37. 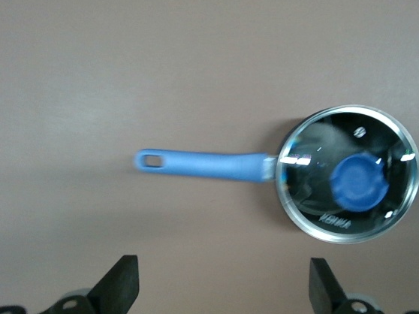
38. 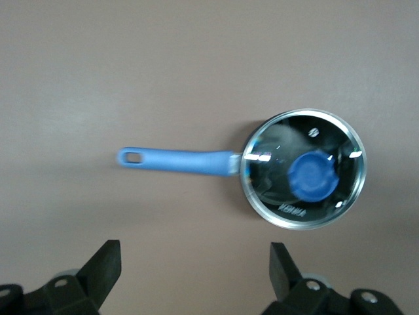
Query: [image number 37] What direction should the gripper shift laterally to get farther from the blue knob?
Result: left
